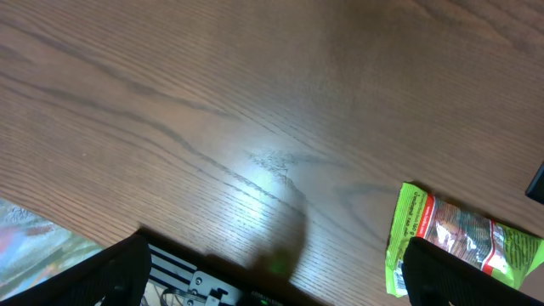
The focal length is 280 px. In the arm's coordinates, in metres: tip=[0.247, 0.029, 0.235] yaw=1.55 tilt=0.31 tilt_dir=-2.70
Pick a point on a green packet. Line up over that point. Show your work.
Green packet: at (501, 250)
Where the gripper would land: (301, 144)
Offset right in the image ~ 0.218 m
Offset up in the image ~ -0.101 m
Image right, in the arm's axes = (cos(yaw), sin(yaw)) = (cos(1.55), sin(1.55)) = (0.021, 1.000)
Image up, in the arm's axes = (-sin(yaw), cos(yaw)) = (-1.000, 0.021)
Move = offset right * image right + offset up * image up = 0.218 * (0.021, 1.000) + (-0.101) * (-1.000, 0.021) = (0.106, 0.216) m
Target = tip + move = (0.247, 0.029) + (0.106, 0.216) = (0.353, 0.245) m
Distance to move = sqrt(0.106**2 + 0.216**2) = 0.241 m
Already lined up (within 0.02 m)? 0.241 >= 0.02, so no
